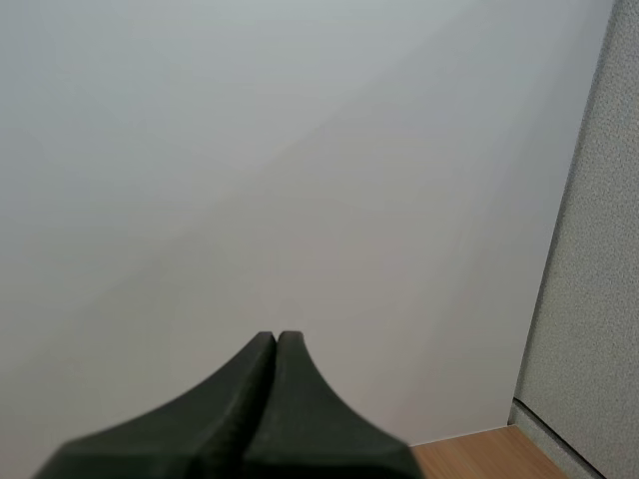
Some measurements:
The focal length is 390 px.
1. Give me the depth of point (338, 245).
39.3 centimeters.
2. Tell me: point (429, 436) or point (438, 55), which is nearer the camera?
Point (438, 55).
3. Would you say point (605, 159) sits under 60 centimeters away from the camera?
Yes.
4. Which of point (143, 401) and point (305, 33) is the camera farther from?
Point (143, 401).
5. Less than 20 centimeters from the camera: is that where point (30, 295) is?
No.
